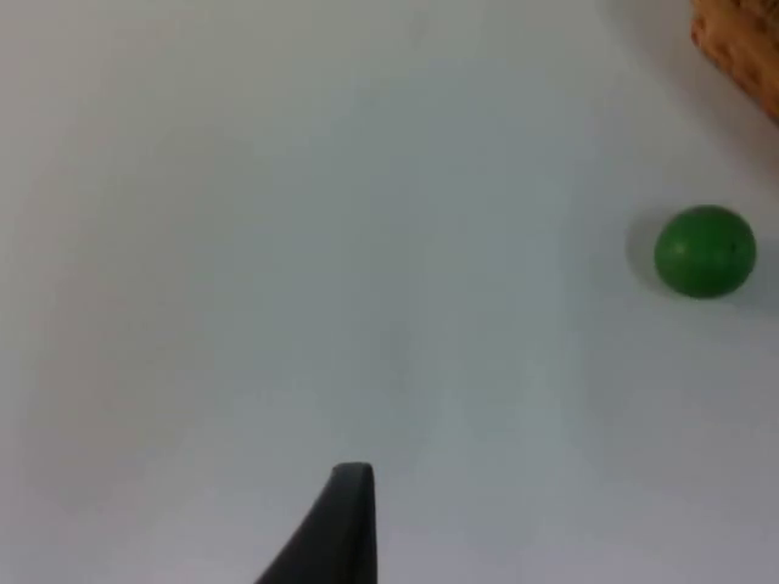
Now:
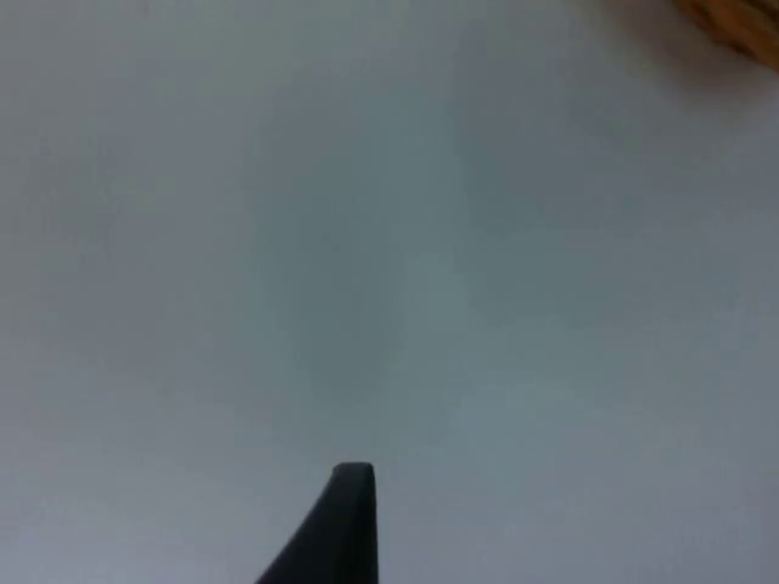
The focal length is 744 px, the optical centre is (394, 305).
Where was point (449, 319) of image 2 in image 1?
[576, 357]
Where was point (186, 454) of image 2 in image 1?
[335, 432]
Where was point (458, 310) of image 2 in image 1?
[584, 351]
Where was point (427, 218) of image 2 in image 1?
[567, 269]
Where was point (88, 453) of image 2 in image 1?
[257, 415]
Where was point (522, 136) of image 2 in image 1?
[658, 213]
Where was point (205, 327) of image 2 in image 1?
[367, 329]
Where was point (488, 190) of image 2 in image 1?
[623, 253]
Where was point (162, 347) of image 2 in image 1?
[331, 339]
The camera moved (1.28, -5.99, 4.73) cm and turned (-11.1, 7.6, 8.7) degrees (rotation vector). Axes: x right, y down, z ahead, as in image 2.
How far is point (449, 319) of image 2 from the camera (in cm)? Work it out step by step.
In image 1: (576, 357)
Lens distortion: small
Without the rotation = (576, 357) rotated by (11.1, -7.6, -8.7) degrees = (470, 193)
Disparity in y = 193 - 319 = -126 px
Pixels from centre = 193 - 305 = -112 px
Depth = (focal length * move down - pixels from centre * move ahead) / disparity = (744 * (-5.99) - (-112) * 4.73) / (-126) = (-4456.56 - (-529.76)) / (-126) = -3926.8 / (-126) = 31.2 cm
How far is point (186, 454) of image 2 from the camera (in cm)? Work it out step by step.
In image 1: (335, 432)
Lens distortion: small
Without the rotation = (335, 432) rotated by (11.1, -7.6, -8.7) degrees = (245, 303)
Disparity in y = 303 - 454 = -151 px
Pixels from centre = 303 - 305 = -2 px
Depth = (focal length * move down - pixels from centre * move ahead) / disparity = (744 * (-5.99) - (-2) * 4.73) / (-151) = (-4456.56 - (-9.46)) / (-151) = -4447.1 / (-151) = 29.5 cm
